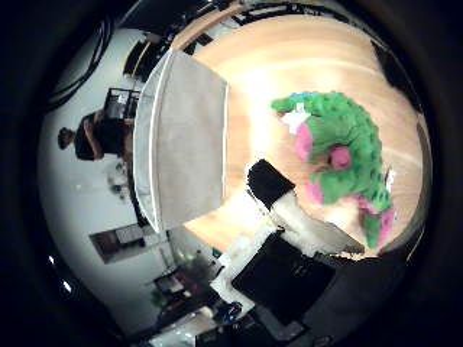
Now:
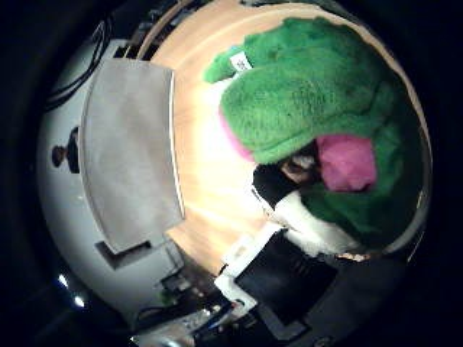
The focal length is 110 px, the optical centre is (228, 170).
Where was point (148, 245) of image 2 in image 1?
[142, 242]
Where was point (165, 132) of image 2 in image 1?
[221, 129]
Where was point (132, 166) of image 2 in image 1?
[198, 151]
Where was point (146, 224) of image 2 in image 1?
[197, 204]
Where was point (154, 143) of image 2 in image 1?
[214, 137]
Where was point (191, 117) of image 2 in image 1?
[249, 123]
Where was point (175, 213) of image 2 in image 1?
[219, 197]
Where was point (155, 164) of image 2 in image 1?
[213, 153]
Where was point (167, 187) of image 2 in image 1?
[217, 175]
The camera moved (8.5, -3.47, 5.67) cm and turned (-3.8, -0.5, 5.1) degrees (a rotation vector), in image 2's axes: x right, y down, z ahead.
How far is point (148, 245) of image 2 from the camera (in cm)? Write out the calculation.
In image 1: (142, 242)
Lens distortion: too large to triangulate
Estimated depth ≈ 212.4 cm
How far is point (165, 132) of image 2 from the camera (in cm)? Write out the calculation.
In image 1: (221, 129)
Lens distortion: too large to triangulate
Estimated depth ≈ 16.4 cm
